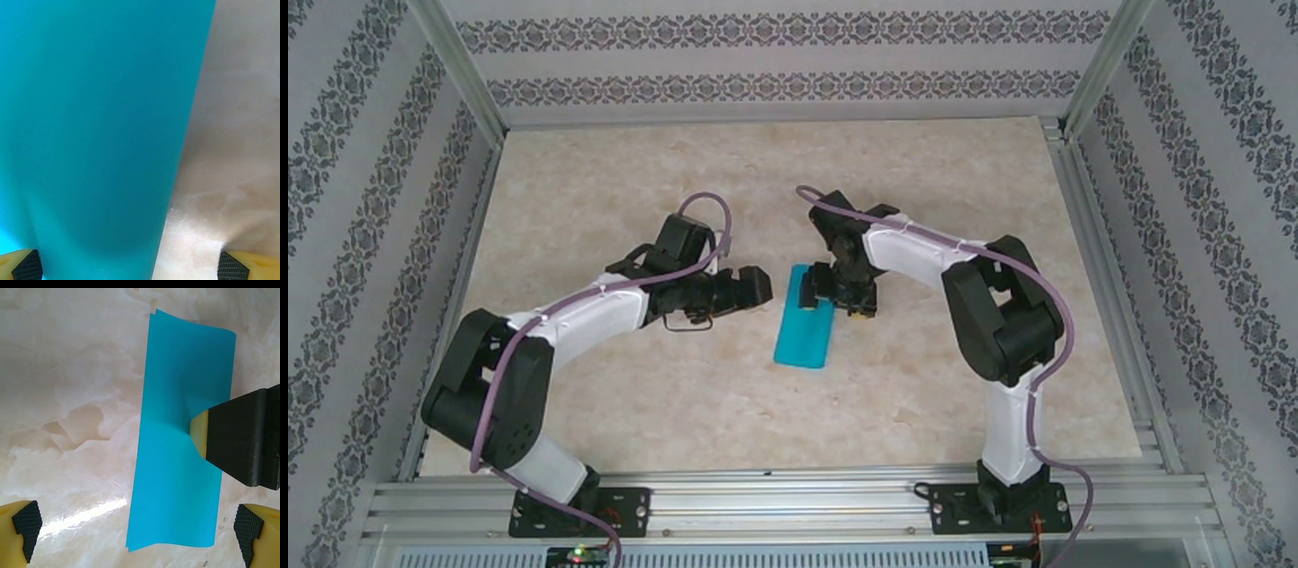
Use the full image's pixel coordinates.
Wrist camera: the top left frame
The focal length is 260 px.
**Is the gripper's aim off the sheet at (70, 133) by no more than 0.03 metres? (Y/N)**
N

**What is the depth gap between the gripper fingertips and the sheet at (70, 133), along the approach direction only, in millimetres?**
7 millimetres

